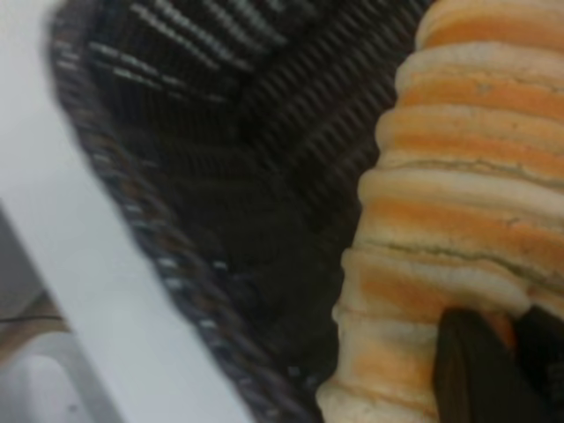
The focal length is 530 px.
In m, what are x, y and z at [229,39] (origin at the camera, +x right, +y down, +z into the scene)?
(-0.021, -0.078, 0.237)

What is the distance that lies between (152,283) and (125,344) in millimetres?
33

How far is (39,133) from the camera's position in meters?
0.31

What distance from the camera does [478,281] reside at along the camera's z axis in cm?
11.6

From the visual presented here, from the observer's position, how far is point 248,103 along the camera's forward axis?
0.26m

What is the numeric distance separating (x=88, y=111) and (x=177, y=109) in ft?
0.16

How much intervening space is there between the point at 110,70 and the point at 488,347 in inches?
6.47

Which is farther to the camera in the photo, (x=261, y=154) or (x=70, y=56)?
(x=261, y=154)

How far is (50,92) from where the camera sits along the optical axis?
312 mm

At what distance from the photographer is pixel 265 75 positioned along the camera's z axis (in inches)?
10.33

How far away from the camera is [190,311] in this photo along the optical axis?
167mm

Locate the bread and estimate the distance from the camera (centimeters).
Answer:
(458, 220), 12.2 centimeters

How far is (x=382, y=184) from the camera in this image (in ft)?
0.44

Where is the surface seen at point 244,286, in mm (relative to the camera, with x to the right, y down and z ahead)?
(-11, 24, 179)

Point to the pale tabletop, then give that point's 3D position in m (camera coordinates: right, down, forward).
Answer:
[78,291], at (-0.104, 0.040, 0.283)

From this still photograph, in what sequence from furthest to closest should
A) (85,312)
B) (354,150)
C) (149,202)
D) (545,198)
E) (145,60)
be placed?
(85,312) → (354,150) → (145,60) → (149,202) → (545,198)

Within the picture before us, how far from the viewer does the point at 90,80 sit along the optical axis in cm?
19.3

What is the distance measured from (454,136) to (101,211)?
0.695 feet

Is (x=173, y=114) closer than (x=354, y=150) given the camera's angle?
Yes
